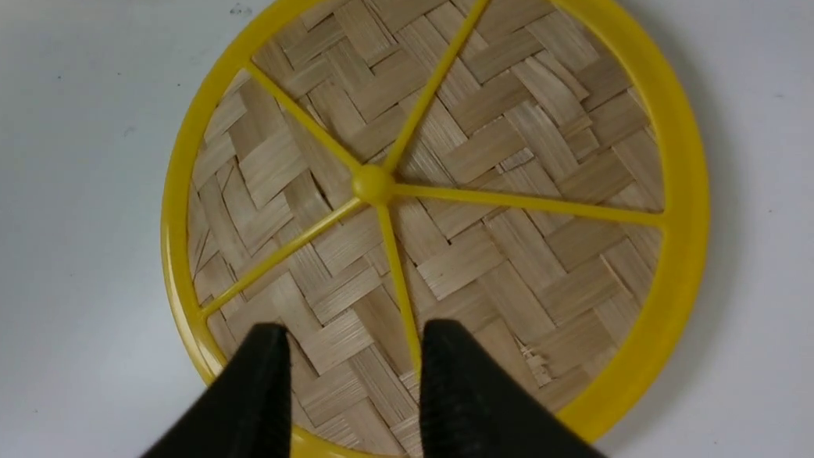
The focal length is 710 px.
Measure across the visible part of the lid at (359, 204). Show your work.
Actual span ≈ 22.5 cm
Endpoints: (164, 224), (704, 171)
Span in pixels = √((704 − 164)² + (224 − 171)²) = 543 px
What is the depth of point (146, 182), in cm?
34.9
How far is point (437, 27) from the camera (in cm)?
29.4
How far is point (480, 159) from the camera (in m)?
0.270
